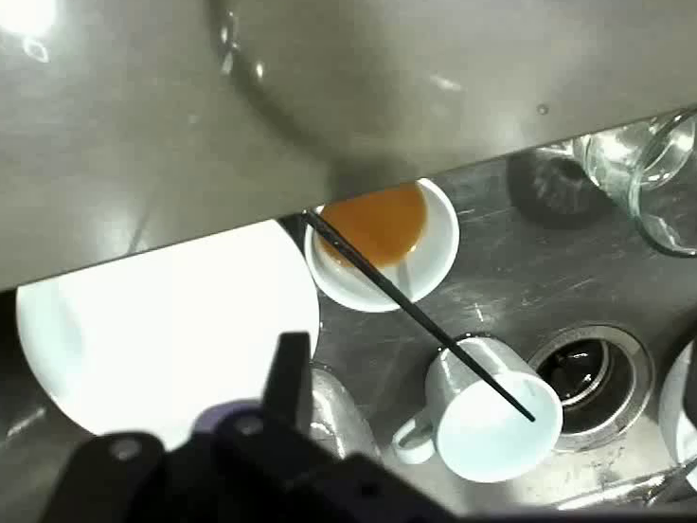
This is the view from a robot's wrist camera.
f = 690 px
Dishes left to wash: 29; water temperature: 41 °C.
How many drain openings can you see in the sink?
I can see one drain opening.

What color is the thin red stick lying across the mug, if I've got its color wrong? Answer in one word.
Black

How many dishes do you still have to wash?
I have 29 dishes left to wash.

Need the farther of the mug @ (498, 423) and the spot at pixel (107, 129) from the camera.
mug @ (498, 423)

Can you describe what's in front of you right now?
I'm looking down into a metal sink with dishes in it, including a large white plate, a bowl holding orange-brown liquid and a white mug on its side. A thin black stick lies across the bowl and mug, and there's clear glassware at the upper right. A metal surface covers the top of my view, and my gripper is at the bottom.

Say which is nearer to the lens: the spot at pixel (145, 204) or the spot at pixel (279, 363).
spot at pixel (279, 363)

